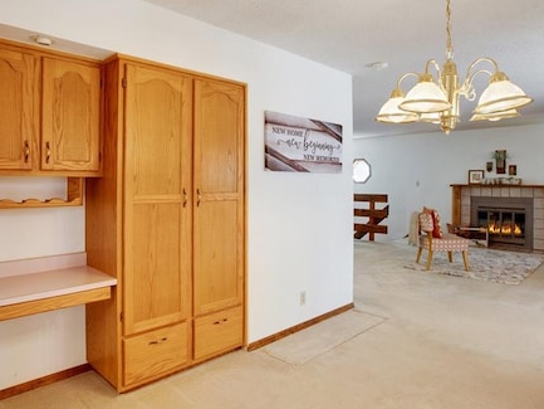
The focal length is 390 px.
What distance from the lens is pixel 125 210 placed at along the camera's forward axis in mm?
2377

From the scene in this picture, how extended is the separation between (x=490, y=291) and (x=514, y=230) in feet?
12.4

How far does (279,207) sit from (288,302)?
0.86 metres

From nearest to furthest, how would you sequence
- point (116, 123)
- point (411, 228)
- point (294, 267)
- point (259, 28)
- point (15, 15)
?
1. point (15, 15)
2. point (116, 123)
3. point (259, 28)
4. point (294, 267)
5. point (411, 228)

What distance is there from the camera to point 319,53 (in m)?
3.45

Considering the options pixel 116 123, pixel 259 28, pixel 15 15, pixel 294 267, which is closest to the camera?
pixel 15 15

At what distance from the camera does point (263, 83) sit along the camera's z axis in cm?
322

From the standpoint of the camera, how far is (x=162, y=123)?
2538 millimetres

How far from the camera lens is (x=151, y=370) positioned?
2512 mm

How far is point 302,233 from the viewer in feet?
11.7

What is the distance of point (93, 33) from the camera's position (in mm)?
2269

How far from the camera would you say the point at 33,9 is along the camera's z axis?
2048 millimetres

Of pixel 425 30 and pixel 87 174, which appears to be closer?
pixel 87 174

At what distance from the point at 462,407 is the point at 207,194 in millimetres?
2105

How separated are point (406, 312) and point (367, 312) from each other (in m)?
0.40

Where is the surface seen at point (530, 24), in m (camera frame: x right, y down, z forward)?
(1.88, -1.31, 2.90)

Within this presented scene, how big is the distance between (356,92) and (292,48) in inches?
76.3

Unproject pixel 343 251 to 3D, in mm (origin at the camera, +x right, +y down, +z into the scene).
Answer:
(741, 484, 4058)

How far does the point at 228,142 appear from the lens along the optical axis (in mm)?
2940

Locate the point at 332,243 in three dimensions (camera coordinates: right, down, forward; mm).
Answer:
(601, 391, 3908)

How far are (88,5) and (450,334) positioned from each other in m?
3.71

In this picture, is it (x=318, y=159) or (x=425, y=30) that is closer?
(x=425, y=30)
